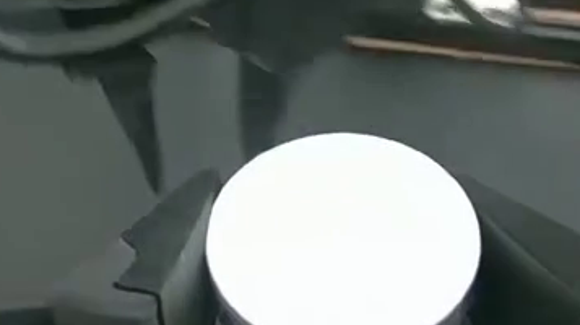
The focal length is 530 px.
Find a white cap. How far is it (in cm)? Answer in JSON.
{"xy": [343, 226], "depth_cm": 9.1}
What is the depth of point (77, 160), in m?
0.31
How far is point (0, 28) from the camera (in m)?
0.15
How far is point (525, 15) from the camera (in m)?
0.33
